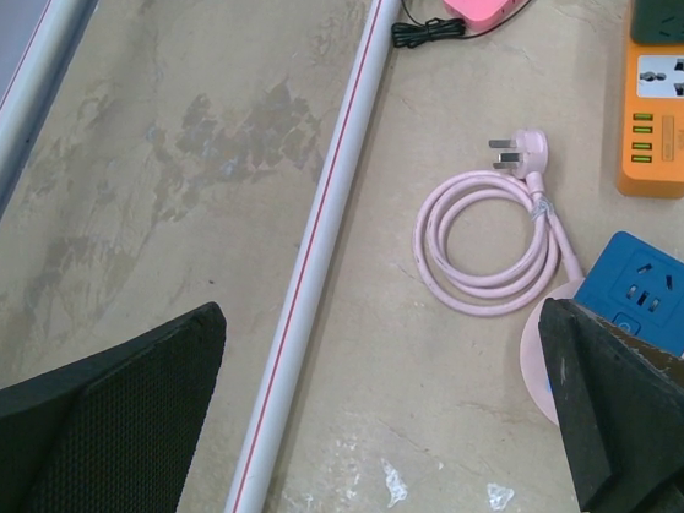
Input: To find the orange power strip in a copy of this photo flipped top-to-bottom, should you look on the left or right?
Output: right
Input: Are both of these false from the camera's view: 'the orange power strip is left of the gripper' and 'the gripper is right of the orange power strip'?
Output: yes
